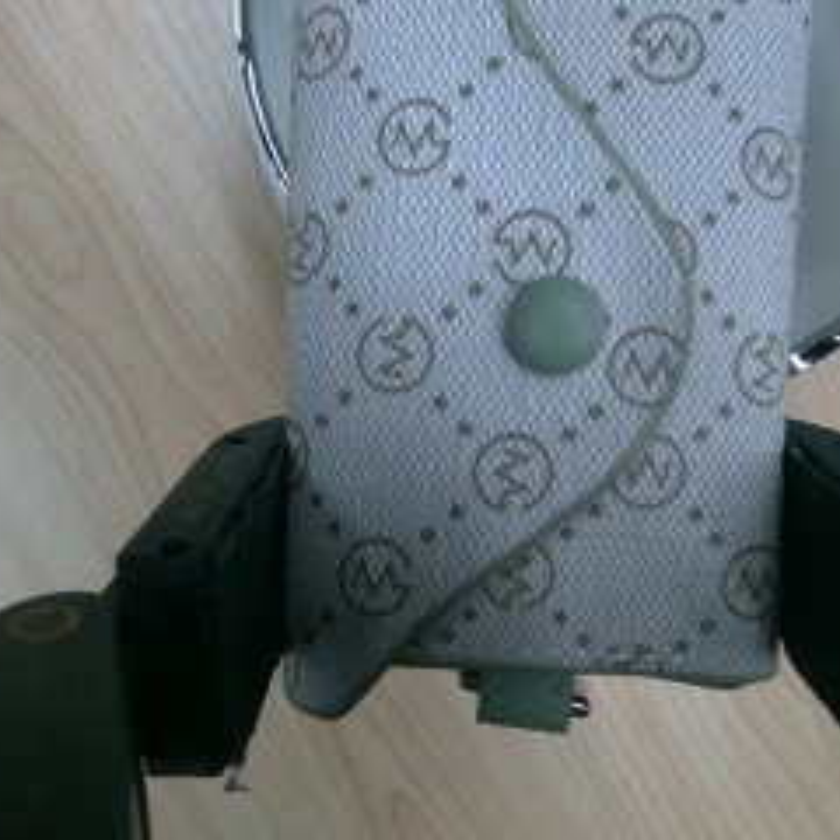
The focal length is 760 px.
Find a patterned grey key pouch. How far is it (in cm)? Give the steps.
Location: (547, 145)
Edge pixels: (294, 356), (784, 360)
Apparent size = √((784 − 294)² + (360 − 356)²) = 490 px
Real size ≈ 5.4 cm
Distance from the camera = focal length × real size / apparent size = 760 × 5.4 / 490 = 8.4 cm
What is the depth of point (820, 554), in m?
0.081
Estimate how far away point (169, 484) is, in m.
0.200
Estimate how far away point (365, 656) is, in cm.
8.5
